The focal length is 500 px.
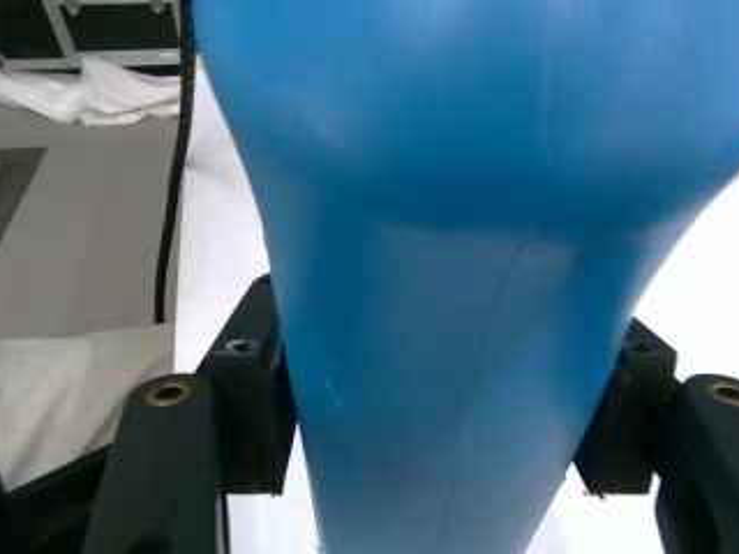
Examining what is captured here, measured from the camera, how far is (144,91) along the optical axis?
1.718 metres

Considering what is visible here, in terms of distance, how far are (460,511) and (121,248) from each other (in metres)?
1.401

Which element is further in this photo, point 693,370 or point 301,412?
point 693,370

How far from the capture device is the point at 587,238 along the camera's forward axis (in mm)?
42

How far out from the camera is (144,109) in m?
1.727

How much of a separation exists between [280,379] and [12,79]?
2185 mm

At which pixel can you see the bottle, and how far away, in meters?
[460,287], 0.047 meters

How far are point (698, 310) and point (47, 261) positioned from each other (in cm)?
139.2

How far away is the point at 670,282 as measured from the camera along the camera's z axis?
0.370 meters

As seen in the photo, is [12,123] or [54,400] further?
[12,123]

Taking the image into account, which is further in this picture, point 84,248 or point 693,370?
point 84,248

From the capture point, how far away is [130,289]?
121.2 cm

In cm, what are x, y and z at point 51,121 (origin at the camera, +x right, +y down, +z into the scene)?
(-109.2, -53.7, 171.7)

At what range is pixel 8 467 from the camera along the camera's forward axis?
15.65 inches

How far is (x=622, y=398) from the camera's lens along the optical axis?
74 mm

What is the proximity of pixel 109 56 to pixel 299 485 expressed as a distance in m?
1.923

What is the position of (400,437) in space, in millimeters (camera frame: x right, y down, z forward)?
(4, 21, 65)

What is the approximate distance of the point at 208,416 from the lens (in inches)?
2.49
